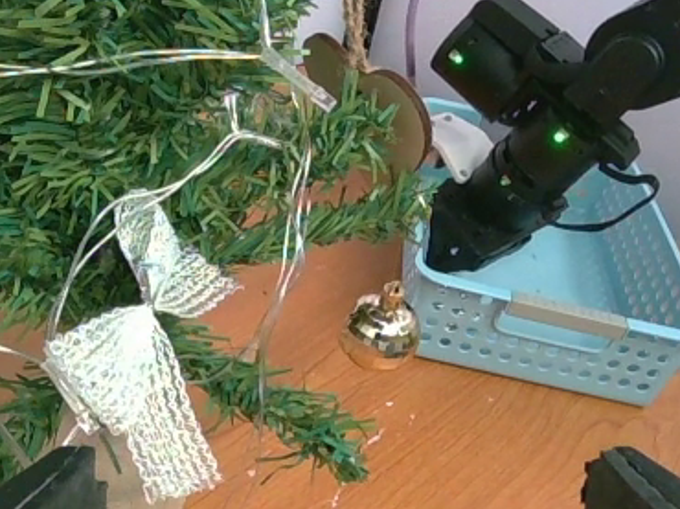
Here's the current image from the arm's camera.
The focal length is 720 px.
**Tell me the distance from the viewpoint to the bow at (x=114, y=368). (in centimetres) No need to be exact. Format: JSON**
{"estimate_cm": 22}

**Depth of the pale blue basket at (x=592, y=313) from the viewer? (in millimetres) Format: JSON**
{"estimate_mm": 474}

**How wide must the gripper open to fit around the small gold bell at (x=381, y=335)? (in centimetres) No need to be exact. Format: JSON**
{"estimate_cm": 4}

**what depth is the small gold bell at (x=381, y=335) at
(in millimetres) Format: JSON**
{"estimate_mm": 334}

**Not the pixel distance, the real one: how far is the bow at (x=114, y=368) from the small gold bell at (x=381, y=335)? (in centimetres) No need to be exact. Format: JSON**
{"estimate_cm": 14}

